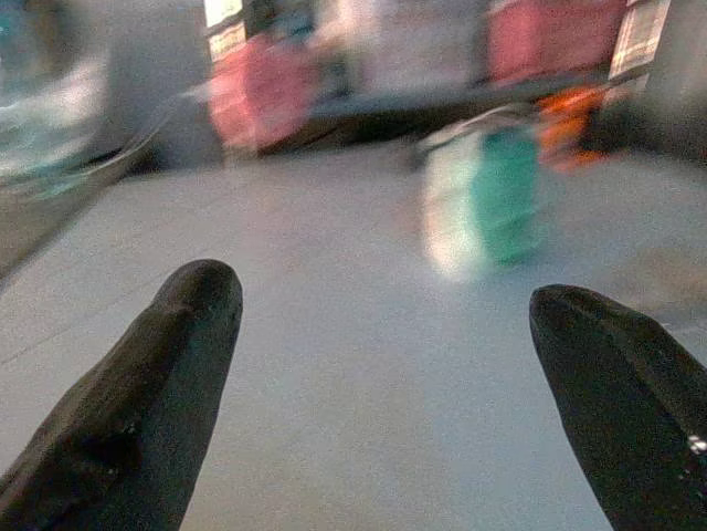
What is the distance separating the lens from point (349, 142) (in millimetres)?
831

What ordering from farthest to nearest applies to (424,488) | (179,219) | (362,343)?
1. (179,219)
2. (362,343)
3. (424,488)

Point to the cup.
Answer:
(497, 194)

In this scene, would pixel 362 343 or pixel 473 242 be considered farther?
pixel 473 242

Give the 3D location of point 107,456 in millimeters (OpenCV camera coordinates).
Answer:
(-31, 24, 55)

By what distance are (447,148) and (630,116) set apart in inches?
28.82

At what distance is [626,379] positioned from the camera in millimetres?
68

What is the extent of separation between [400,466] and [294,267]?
0.663 feet

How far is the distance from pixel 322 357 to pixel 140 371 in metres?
0.194

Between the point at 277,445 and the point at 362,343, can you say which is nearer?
the point at 277,445

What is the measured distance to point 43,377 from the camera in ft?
0.813

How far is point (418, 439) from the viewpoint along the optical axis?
0.654ft

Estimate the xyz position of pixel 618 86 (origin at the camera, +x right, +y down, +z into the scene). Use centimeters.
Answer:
(49.2, -34.4, 84.1)

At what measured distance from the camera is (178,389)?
0.067 metres

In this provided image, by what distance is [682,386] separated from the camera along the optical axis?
0.062 meters

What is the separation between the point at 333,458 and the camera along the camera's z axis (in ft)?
0.625

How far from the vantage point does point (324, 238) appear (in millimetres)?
405
